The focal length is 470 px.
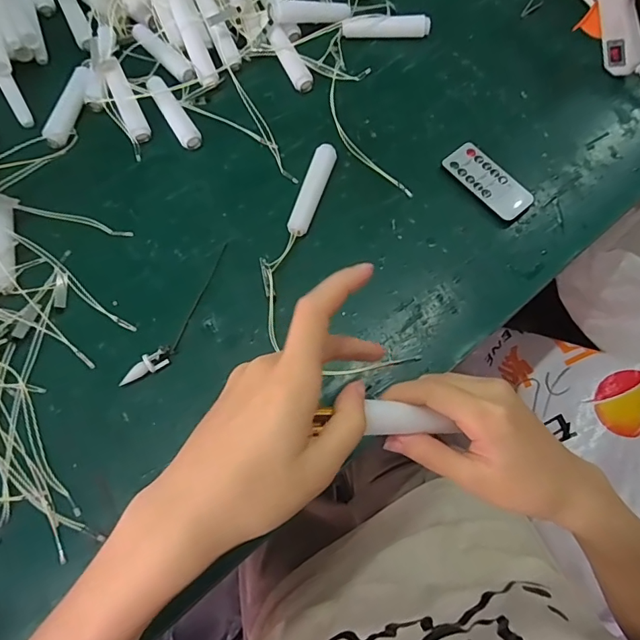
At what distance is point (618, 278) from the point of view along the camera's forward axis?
1.907 feet

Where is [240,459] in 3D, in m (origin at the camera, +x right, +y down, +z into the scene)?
(-0.034, 0.060, 0.207)

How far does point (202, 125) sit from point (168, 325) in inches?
7.83

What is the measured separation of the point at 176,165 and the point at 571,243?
0.366m

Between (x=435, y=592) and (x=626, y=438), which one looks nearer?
(x=435, y=592)

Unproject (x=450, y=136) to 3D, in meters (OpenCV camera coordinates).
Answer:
(0.126, -0.177, 0.438)

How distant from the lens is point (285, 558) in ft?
1.950

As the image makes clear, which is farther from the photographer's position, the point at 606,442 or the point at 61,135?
the point at 606,442

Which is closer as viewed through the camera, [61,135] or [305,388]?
[305,388]

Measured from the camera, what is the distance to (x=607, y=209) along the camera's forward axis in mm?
416

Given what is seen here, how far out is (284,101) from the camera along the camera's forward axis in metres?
0.459

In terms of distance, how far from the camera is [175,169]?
1.444 ft

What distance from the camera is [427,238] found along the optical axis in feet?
1.328

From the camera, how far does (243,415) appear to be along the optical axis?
0.720ft

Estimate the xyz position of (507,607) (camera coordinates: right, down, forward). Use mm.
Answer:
(144, 219, 359)

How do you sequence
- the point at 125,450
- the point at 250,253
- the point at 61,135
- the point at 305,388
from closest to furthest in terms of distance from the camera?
the point at 305,388, the point at 125,450, the point at 250,253, the point at 61,135

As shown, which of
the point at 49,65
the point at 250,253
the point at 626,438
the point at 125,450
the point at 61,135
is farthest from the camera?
the point at 626,438

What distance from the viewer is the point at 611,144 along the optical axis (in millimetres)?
431

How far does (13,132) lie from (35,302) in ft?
0.626

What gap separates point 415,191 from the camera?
0.418 metres

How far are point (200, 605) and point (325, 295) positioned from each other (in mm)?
922

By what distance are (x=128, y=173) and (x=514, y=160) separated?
1.182ft

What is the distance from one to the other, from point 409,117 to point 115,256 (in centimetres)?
30.3
